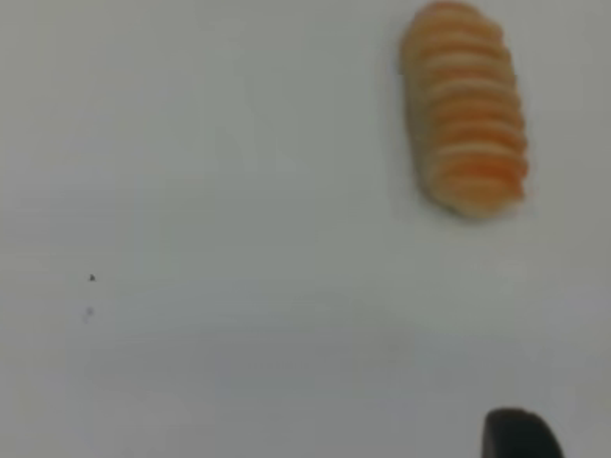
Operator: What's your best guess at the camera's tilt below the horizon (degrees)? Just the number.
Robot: 60
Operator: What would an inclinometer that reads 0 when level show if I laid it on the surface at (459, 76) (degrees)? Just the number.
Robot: 5
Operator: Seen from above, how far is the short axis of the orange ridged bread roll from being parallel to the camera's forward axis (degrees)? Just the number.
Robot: 86
